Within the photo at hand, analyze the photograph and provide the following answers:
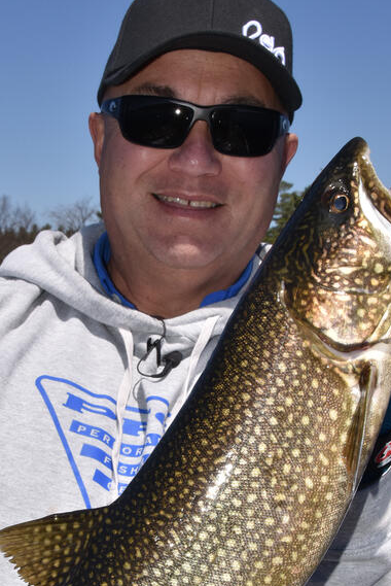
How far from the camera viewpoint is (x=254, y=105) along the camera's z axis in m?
3.23

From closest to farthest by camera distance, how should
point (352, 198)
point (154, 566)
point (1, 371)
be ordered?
point (154, 566) < point (352, 198) < point (1, 371)

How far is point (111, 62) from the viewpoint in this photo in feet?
11.2

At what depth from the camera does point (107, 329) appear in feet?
10.1

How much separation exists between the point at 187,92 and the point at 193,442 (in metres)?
1.58

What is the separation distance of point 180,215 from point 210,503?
4.34ft

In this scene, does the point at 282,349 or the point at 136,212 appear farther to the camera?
the point at 136,212

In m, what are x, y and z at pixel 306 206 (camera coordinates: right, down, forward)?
(0.30, -0.23, 2.41)

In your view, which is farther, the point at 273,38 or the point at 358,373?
the point at 273,38

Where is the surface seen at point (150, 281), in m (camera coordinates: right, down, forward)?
(-0.16, -0.04, 3.20)

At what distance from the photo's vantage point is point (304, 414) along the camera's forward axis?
2.09 m

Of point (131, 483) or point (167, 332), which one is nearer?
point (131, 483)

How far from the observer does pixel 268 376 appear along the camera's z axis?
7.03 ft

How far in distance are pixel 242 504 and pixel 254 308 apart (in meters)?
0.52

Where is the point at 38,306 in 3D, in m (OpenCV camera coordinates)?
(-0.56, 0.05, 3.07)

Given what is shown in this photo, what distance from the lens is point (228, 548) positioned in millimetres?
1967

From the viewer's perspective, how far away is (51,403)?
279 centimetres

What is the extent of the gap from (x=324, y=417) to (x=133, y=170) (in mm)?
1408

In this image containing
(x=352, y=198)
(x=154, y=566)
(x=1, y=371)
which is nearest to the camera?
(x=154, y=566)

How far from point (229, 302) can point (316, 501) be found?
1.30 metres

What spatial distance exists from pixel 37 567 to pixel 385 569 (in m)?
0.89

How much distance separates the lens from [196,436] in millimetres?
2107

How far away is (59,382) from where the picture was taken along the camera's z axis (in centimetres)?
284
